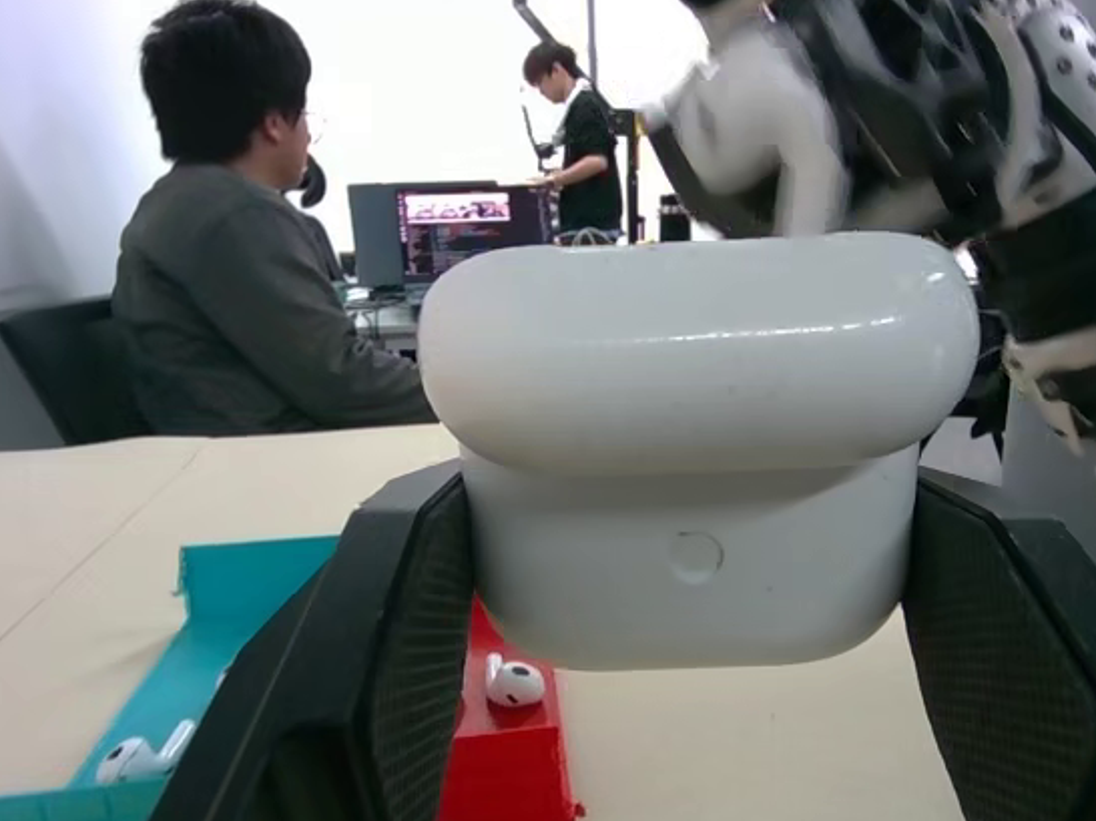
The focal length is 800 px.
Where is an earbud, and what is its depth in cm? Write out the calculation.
Location: (514, 685)
Opposite edges: (486, 680), (542, 680)
Apparent size = 542 - 486 = 56 px
True size: about 2.0 cm
Distance from the camera = focal length * true size / apparent size = 800 * 2.0 / 56 = 28.6 cm
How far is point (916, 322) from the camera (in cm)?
7.3
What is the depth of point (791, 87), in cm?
16.1
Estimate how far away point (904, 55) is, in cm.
15.6
